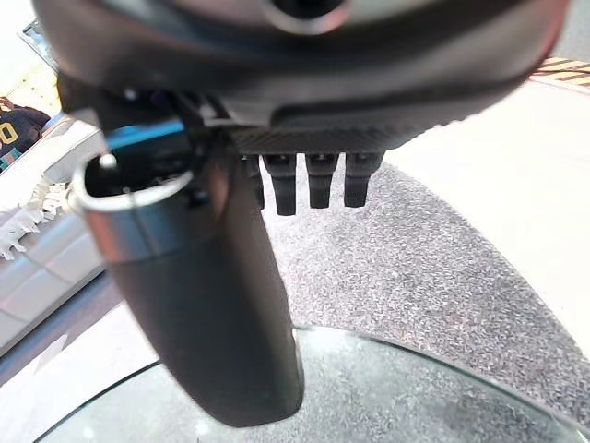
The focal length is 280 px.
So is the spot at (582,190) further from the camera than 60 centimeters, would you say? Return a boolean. False
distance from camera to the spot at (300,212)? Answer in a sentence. The estimated depth of the spot at (300,212) from the camera is 71.8 centimeters.
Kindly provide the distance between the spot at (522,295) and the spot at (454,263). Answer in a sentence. The vector from the spot at (522,295) to the spot at (454,263) has a length of 9.3 centimeters.
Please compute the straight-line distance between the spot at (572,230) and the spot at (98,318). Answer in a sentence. In the real scene, the spot at (572,230) and the spot at (98,318) are separated by 117.7 centimeters, point to point.
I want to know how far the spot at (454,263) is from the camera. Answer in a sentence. The spot at (454,263) sits 43.0 centimeters from the camera.
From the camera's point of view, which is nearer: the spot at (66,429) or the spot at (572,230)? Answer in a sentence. Looking at the spot at (66,429) and the spot at (572,230), what sits nearer the lens is the spot at (66,429).
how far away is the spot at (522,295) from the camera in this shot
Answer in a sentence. Relative to the camera, the spot at (522,295) sits at a depth of 35.8 centimeters.
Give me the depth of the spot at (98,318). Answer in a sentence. The estimated depth of the spot at (98,318) from the camera is 89.5 centimeters.
